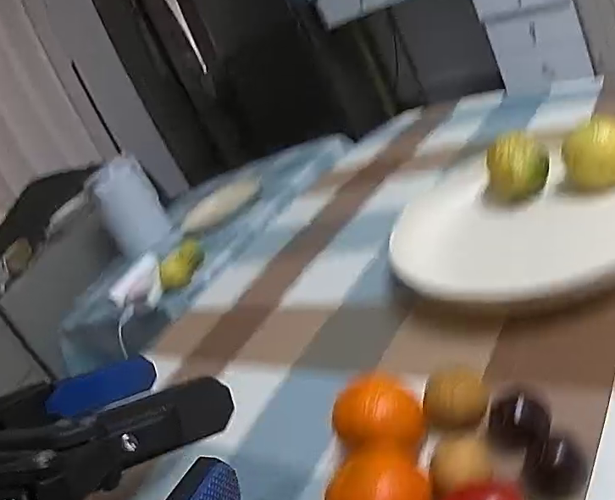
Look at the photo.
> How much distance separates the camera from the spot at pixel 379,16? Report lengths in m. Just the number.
2.555
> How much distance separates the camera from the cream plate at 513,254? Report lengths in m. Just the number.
0.309
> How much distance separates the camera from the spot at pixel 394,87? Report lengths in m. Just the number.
2.658
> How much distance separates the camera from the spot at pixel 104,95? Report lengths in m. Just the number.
3.512
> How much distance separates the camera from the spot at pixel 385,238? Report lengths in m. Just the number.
0.427
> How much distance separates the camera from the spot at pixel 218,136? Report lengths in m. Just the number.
3.173
